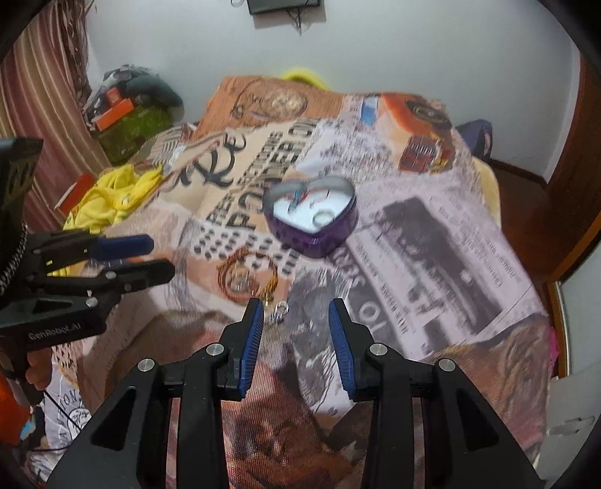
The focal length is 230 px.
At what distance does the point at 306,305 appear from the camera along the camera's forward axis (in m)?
0.188

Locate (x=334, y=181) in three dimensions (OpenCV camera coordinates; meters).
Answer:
(0.047, -0.077, 0.256)

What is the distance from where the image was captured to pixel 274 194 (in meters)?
0.260

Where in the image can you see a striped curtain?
[41,94]

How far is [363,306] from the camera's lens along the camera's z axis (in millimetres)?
175

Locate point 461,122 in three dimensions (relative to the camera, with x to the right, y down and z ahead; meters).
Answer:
(1.092, -0.819, 1.046)

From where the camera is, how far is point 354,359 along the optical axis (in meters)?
0.066

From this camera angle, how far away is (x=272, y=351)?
16.6 centimetres

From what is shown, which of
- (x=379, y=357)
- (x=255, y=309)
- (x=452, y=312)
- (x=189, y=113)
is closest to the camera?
(x=379, y=357)

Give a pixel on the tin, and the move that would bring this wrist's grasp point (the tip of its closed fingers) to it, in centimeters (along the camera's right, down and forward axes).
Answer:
(312, 222), offset (1.7, -6.2, 9.4)

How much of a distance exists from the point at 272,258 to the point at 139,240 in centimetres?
12.7

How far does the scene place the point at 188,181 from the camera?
319 millimetres

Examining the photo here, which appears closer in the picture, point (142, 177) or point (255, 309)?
point (255, 309)

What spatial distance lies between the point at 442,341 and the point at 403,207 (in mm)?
160

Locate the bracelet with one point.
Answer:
(246,278)

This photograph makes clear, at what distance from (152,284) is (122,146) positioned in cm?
173.3

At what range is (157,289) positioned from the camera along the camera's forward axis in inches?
7.42

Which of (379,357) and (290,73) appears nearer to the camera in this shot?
(379,357)

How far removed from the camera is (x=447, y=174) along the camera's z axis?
0.306m

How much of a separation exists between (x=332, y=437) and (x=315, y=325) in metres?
0.090
